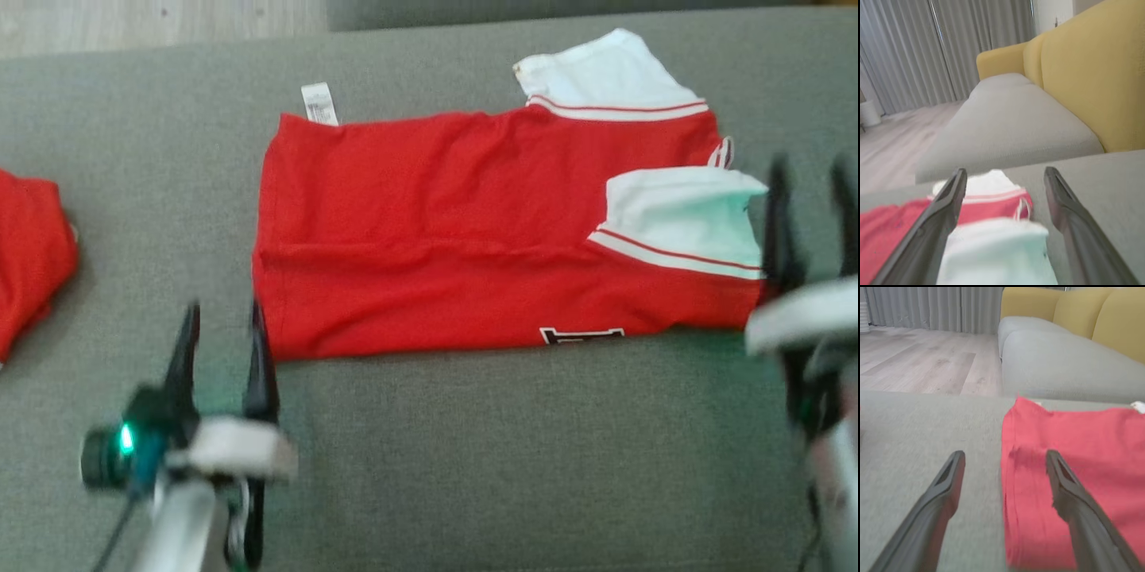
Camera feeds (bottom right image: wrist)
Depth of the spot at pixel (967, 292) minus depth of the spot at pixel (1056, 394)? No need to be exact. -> 2.5 metres
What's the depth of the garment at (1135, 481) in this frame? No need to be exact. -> 0.2 metres
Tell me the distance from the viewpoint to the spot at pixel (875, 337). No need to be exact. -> 2.4 metres
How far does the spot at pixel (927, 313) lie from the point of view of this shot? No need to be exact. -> 3.2 metres
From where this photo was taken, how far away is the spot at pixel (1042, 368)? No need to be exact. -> 0.6 metres
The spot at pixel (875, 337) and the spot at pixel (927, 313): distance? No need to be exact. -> 1.1 metres
